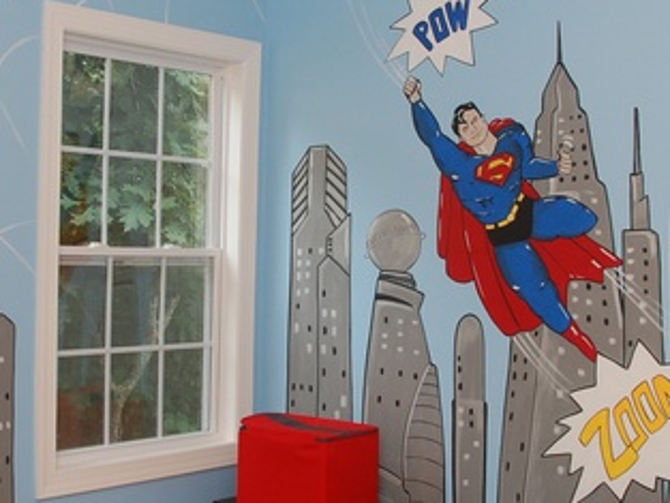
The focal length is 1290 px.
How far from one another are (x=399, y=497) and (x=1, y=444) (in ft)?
4.49

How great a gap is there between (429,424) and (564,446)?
1.73 ft

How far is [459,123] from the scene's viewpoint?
172 inches

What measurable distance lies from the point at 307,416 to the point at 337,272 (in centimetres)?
55

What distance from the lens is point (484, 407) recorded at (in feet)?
14.0

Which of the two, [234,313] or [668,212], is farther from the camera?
[234,313]

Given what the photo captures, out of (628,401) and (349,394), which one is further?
(349,394)

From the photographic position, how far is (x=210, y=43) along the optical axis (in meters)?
4.62

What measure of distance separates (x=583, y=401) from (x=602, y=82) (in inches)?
39.6

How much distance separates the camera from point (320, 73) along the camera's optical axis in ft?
15.6

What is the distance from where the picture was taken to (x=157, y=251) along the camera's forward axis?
14.9ft

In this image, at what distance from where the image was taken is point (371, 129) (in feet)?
15.1

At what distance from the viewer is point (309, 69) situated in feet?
15.7

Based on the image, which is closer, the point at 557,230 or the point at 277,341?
the point at 557,230

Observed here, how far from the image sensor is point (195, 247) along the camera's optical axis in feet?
15.5

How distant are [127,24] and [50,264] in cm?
84

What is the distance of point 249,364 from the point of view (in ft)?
15.7

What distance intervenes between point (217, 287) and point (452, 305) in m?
0.93

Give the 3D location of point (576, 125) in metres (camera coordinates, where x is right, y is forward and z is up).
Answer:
(0.77, 4.09, 0.40)

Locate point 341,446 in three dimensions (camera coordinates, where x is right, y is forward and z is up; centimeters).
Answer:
(2, 427, -65)

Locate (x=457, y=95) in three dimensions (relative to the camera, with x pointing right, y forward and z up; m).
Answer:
(0.41, 4.37, 0.53)
